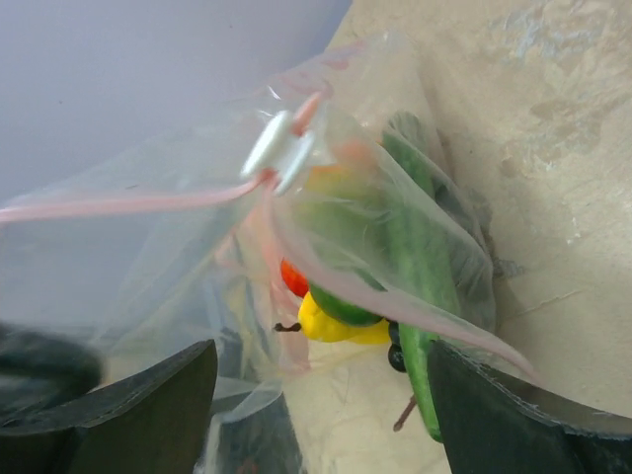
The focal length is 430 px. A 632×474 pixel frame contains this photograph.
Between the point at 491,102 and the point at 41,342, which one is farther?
the point at 491,102

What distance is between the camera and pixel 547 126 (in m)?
0.25

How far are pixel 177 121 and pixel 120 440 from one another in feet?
1.53

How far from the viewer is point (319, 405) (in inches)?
14.67

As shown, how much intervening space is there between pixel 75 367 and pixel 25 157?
1.534ft

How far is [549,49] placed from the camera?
0.26 m

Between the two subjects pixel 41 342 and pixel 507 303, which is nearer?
pixel 41 342

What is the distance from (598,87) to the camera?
22.8 centimetres

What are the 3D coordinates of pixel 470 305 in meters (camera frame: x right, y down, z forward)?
(0.087, 0.039, 0.240)

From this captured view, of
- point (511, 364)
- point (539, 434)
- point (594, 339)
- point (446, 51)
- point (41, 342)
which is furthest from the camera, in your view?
point (446, 51)

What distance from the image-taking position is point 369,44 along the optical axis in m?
0.39

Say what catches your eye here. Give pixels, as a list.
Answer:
- clear crinkly plastic bag (145, 268)

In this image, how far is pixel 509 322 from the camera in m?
0.25

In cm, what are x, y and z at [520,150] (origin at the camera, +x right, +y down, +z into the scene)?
(12.5, -5.3, 25.9)

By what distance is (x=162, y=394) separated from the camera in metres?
0.10

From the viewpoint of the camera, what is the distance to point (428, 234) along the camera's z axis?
0.720 ft

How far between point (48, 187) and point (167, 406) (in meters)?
0.49

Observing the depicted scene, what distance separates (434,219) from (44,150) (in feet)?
1.45
